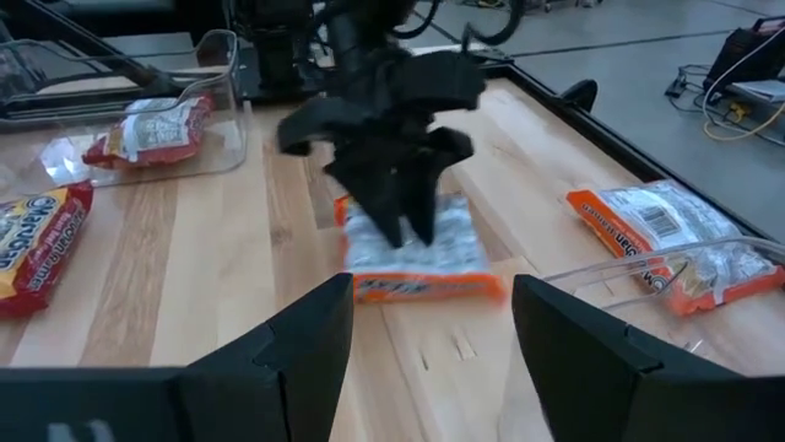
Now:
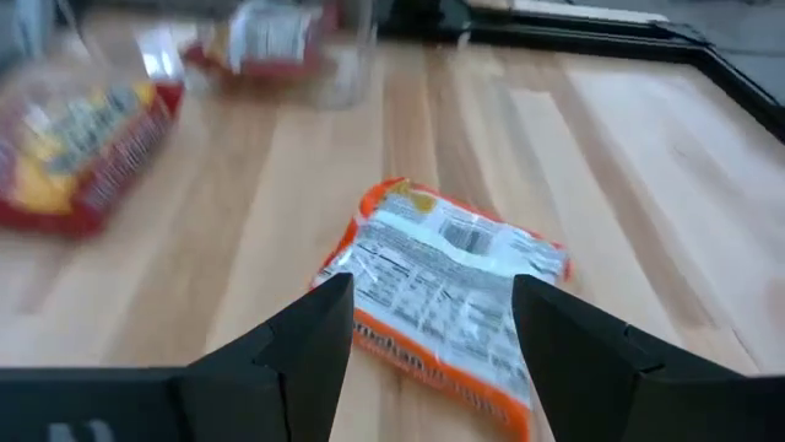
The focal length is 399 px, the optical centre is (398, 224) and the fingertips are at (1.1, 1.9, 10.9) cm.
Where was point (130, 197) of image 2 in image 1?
[63, 275]
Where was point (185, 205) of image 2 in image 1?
[112, 272]
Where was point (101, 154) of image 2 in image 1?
[32, 249]
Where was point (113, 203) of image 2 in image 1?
[50, 283]
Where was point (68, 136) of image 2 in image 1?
[3, 242]
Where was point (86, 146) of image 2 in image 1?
[19, 246]
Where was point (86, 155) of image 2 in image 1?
[21, 252]
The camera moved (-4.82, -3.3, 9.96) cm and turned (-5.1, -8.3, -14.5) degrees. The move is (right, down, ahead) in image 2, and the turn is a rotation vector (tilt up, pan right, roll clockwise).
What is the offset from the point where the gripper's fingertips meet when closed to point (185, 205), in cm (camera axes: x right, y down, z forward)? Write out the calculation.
In image 1: (112, 272)
Lens distortion: small
Corrected for the turn = (112, 272) rotated by (5.1, 8.3, 14.5) degrees = (193, 174)
Parallax in y = 174 - 205 = -31 px
Pixels from centre = 174 - 224 = -50 px
Depth = (focal length × move down - pixels from centre × move ahead) / parallax = (399 × (-3.3) - (-50) × 9.96) / (-31) = (-1316.7 - (-498)) / (-31) = -818.7 / (-31) = 26.4 cm
Right of the camera ≈ -14.2 cm
Down from the camera ≈ -1.3 cm
From the fingertips = (right, down, depth) - fingertips = (-14.2, -1.3, 26.4) - (1.1, 1.9, 10.9) = (-15.3, -3.2, 15.5) cm
Between the fingers? no
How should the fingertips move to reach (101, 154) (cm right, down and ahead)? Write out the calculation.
In image 1: (32, 249)
Lens distortion: small, but there's too little parallax to triangulate reliably
Estimated depth ≈ 23.6 cm
Right of the camera ≈ -17.9 cm
Down from the camera ≈ -4.2 cm
From the fingertips = (right, down, depth) - fingertips = (-17.9, -4.2, 23.6) - (1.1, 1.9, 10.9) = (-19.0, -6.1, 12.7) cm
Between the fingers? no
